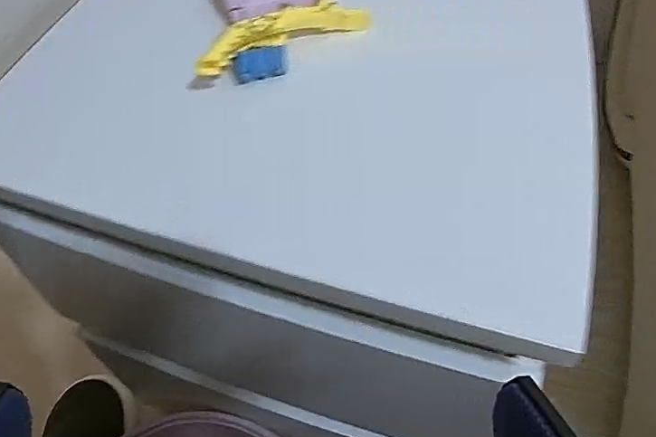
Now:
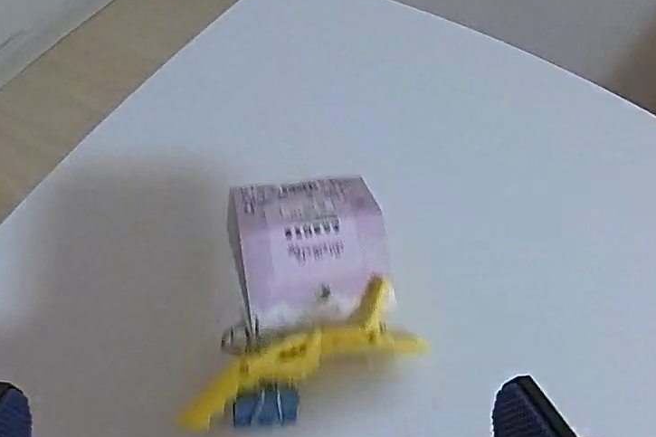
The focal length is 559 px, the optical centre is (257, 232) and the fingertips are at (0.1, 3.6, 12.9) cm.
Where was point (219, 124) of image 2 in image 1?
out of view
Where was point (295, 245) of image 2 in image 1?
out of view
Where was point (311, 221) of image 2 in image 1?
out of view
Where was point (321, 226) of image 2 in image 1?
out of view
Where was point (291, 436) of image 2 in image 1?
[280, 82]
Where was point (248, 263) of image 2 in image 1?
out of view
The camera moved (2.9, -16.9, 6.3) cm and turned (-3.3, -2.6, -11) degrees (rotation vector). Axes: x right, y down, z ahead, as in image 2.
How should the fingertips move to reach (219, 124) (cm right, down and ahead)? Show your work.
Same point in image 1: out of view, so can't triangulate
Estimated depth ≈ 30.7 cm
Right of the camera = (x - centre x) × depth / focal length = (219 - 257) × 30.7 / 559 = -2.1 cm
Down from the camera = (y - centre y) × depth / focal length = (124 - 232) × 30.7 / 559 = -5.9 cm
From the fingertips = (right, down, depth) - fingertips = (-2.1, -5.9, 30.7) - (0.1, 3.6, 12.9) = (-2.2, -9.5, 17.8) cm
Is that point where the fingertips would close? no
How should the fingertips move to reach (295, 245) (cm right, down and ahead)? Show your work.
Same point in image 1: out of view, so can't triangulate
Estimated depth ≈ 23.9 cm
Right of the camera = (x - centre x) × depth / focal length = (295 - 257) × 23.9 / 559 = 1.6 cm
Down from the camera = (y - centre y) × depth / focal length = (245 - 232) × 23.9 / 559 = 0.6 cm
From the fingertips = (right, down, depth) - fingertips = (1.6, 0.6, 23.9) - (0.1, 3.6, 12.9) = (1.5, -3.0, 11.0) cm
Is that point where the fingertips would close? no
